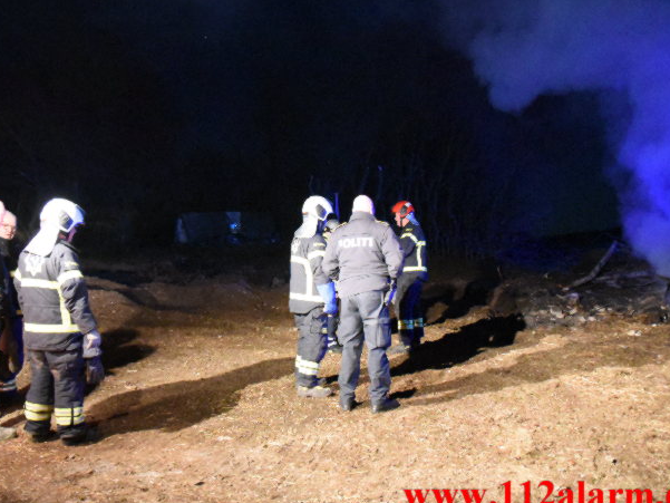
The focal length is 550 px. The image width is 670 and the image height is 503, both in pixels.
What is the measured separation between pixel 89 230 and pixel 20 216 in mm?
2539

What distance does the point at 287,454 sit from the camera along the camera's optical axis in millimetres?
4456

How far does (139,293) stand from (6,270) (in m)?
6.71

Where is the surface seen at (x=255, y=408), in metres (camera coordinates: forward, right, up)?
(5.73, -0.83, -1.63)

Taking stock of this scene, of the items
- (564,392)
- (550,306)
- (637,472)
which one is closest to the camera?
(637,472)

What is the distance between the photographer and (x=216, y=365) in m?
7.64

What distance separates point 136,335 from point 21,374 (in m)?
2.23

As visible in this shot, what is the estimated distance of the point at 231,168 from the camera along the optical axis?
2633 cm

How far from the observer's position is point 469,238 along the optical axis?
1950 cm

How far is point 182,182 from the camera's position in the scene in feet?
82.8

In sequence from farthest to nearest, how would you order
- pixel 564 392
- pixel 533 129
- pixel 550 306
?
1. pixel 533 129
2. pixel 550 306
3. pixel 564 392

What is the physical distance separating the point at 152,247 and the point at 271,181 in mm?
6864

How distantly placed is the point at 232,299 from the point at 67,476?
27.5 ft

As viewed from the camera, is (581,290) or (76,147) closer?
(581,290)

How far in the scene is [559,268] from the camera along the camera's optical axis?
14483mm

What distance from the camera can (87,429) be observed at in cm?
497

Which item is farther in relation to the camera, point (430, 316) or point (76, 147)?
point (76, 147)

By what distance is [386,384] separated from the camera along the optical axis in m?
5.32

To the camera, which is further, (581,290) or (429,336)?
(581,290)

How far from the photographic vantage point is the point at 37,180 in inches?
799

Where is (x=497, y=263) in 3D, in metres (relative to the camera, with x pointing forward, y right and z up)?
(17.41, 5.03, -0.38)

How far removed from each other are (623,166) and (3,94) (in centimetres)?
2023

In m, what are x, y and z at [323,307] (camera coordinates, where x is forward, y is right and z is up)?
(5.91, -0.12, -0.59)
